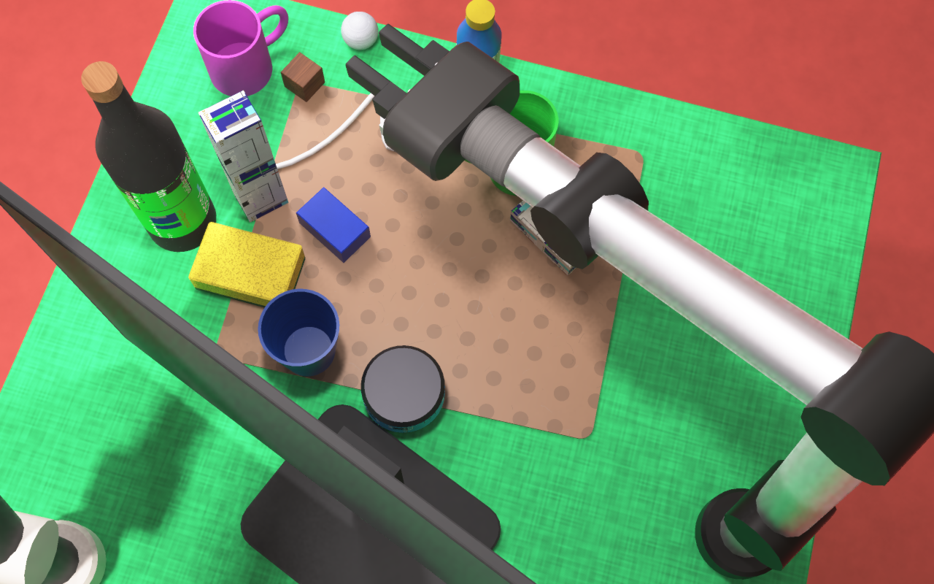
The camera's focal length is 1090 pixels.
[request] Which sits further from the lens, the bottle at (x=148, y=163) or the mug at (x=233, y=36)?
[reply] The mug sits farther back.
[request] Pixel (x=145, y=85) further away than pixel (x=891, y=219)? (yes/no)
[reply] No.
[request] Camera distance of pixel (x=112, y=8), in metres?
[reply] The depth is 2.23 m.
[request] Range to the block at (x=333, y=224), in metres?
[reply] The block at (x=333, y=224) sits about 1.16 m away.
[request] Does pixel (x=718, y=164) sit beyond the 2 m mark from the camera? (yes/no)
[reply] No.
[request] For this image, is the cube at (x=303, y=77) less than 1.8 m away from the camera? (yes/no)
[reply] Yes.
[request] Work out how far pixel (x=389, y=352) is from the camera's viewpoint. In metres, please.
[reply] Looks like 1.11 m.
